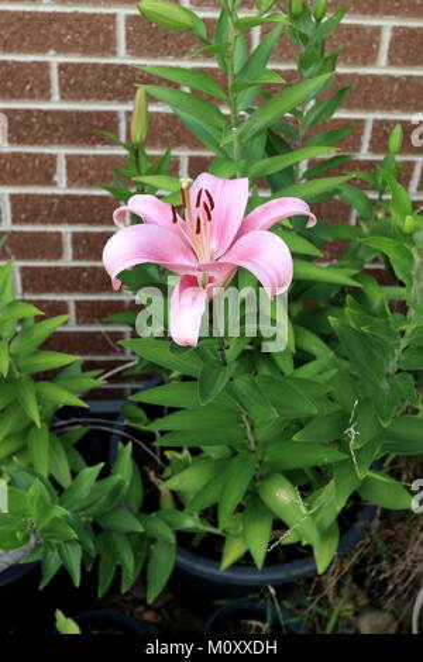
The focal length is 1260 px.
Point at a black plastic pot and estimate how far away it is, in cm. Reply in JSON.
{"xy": [250, 576], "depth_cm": 161.6}
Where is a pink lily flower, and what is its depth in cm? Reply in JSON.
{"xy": [205, 244], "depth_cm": 117.9}
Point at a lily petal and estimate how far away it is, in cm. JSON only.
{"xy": [147, 251], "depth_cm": 115.0}
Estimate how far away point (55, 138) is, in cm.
178.2
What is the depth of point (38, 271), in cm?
191.7
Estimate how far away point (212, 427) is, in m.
1.486
